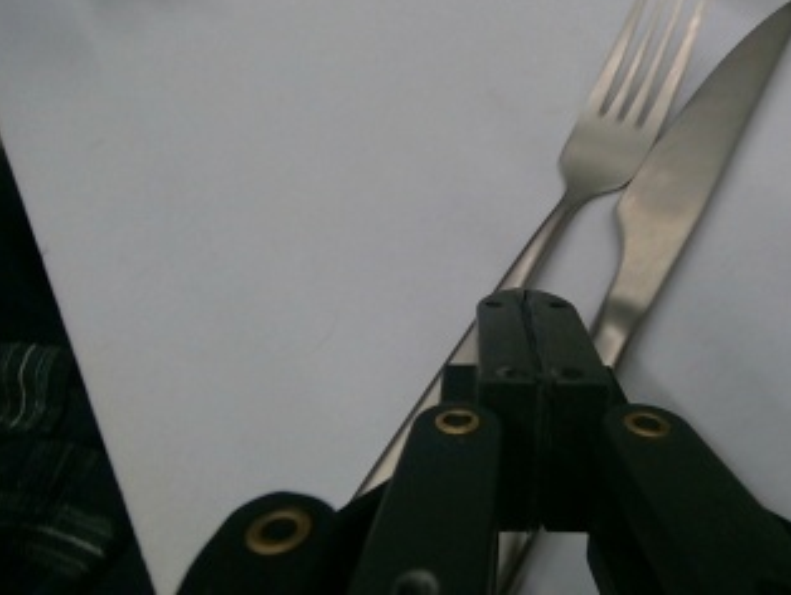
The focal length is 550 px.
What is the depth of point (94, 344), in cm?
15.8
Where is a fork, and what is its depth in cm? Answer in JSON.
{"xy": [628, 107], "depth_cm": 16.4}
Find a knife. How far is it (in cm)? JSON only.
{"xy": [676, 182], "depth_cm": 14.8}
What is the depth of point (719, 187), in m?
0.15
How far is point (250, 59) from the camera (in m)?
0.21
